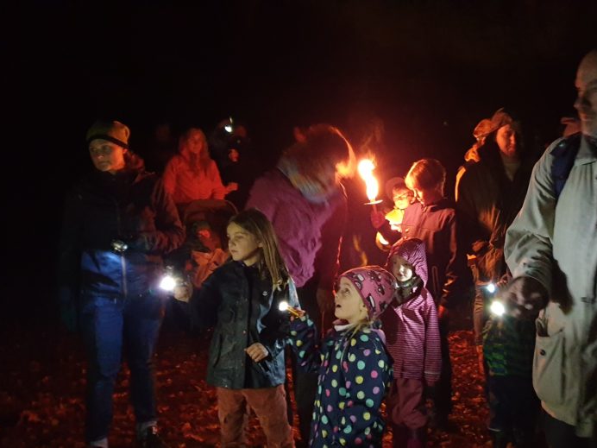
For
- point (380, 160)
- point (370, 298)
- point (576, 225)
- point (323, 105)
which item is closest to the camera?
point (576, 225)

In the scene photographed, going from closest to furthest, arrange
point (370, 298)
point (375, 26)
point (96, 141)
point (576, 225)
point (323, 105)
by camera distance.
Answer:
point (576, 225), point (370, 298), point (96, 141), point (375, 26), point (323, 105)

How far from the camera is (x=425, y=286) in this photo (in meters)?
4.98

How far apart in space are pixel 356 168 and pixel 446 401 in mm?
2120

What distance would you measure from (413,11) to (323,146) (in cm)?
962

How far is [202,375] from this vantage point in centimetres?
771

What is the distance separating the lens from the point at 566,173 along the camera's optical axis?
8.35 feet

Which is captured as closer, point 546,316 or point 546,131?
point 546,316

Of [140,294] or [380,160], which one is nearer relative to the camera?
[140,294]

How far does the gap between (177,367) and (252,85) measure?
12764 millimetres

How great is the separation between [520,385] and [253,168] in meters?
7.20

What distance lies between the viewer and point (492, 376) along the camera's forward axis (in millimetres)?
4763

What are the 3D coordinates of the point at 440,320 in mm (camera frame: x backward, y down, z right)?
(-5112, 762, 1117)

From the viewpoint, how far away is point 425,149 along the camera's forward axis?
17.9 m

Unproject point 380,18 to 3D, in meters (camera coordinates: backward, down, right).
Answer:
(-15.03, -4.72, 1.87)

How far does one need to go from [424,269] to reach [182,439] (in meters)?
2.58

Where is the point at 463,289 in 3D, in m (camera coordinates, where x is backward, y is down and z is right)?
(-5.51, 0.56, 1.40)

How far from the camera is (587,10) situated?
10.4 m

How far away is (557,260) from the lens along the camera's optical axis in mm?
2568

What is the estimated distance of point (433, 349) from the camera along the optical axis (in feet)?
15.7

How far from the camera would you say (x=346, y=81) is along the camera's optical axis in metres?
19.1

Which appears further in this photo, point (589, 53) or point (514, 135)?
point (514, 135)

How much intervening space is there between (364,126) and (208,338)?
144 inches
